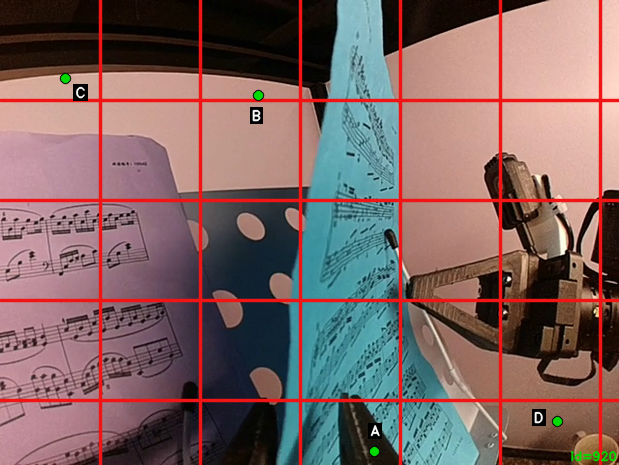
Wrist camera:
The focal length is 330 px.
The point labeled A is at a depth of 0.06 m.
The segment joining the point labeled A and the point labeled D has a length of 0.84 m.
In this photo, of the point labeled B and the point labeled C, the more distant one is the point labeled B.
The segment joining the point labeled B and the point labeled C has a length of 0.38 m.
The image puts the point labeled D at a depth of 0.53 m.
